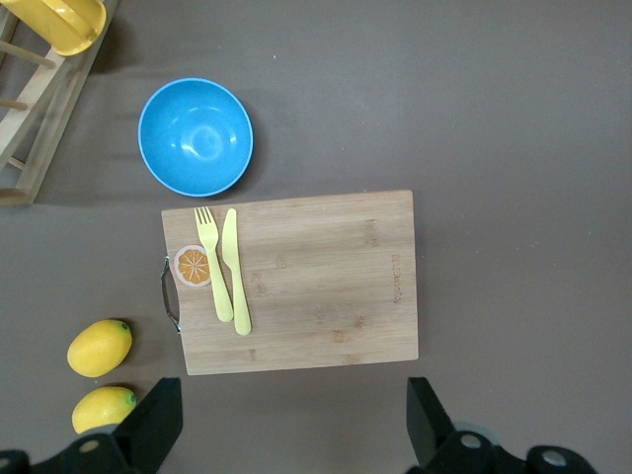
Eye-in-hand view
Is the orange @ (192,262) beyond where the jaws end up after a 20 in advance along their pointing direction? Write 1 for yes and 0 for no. 0
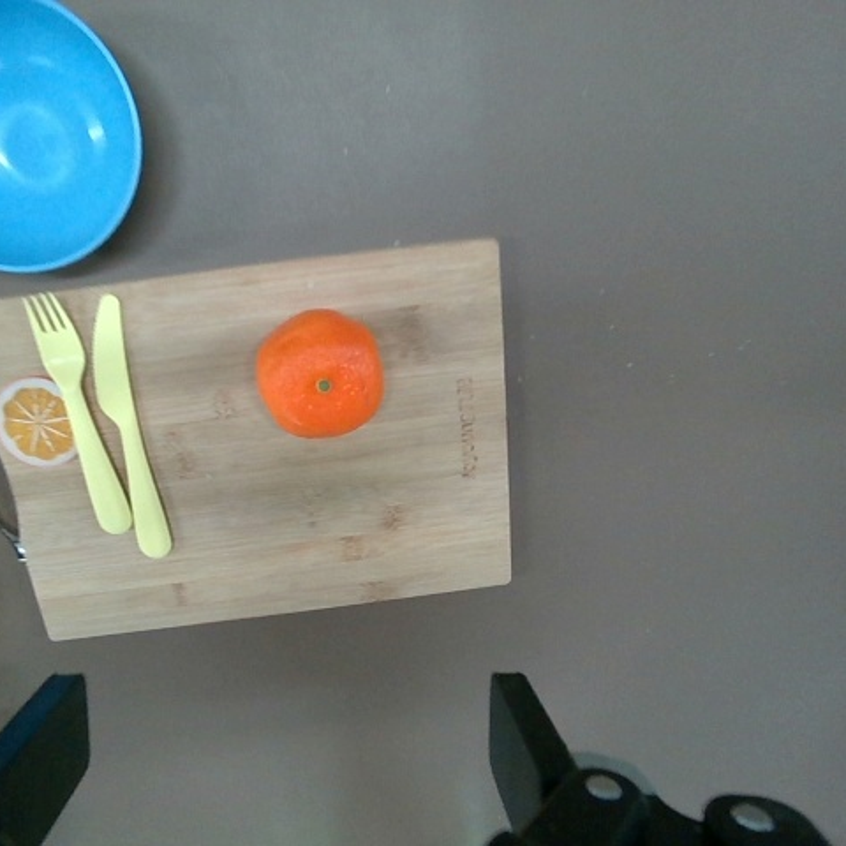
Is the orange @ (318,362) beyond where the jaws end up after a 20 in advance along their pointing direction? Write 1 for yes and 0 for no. 0
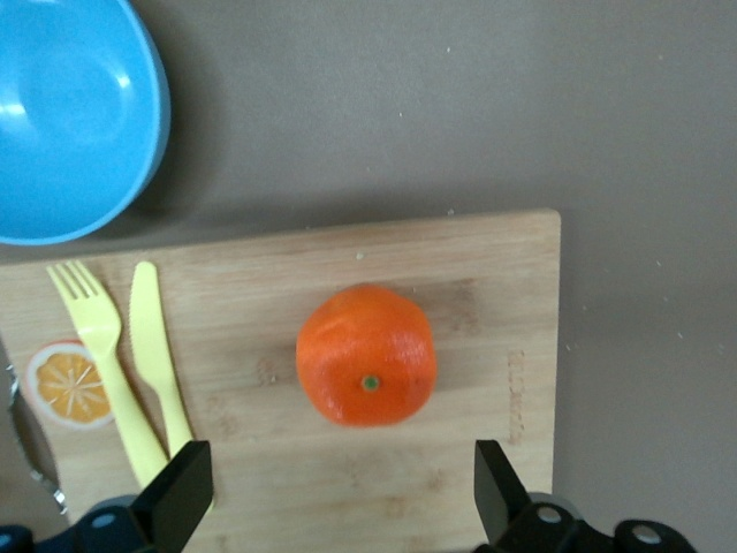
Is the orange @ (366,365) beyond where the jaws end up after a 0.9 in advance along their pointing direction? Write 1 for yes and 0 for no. 1
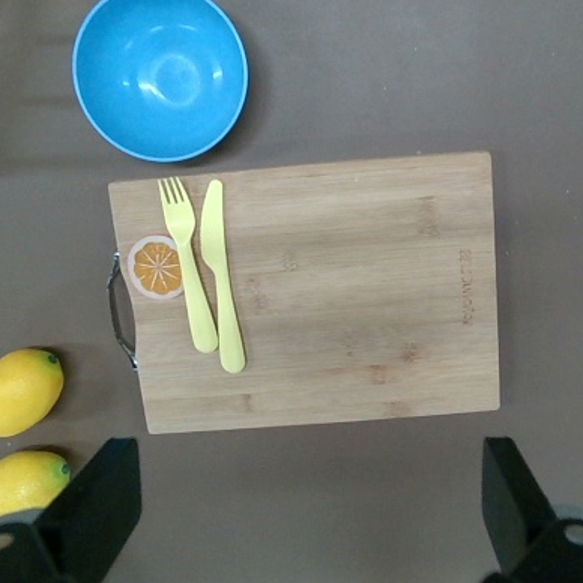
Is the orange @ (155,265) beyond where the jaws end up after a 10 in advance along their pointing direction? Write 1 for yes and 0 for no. 1
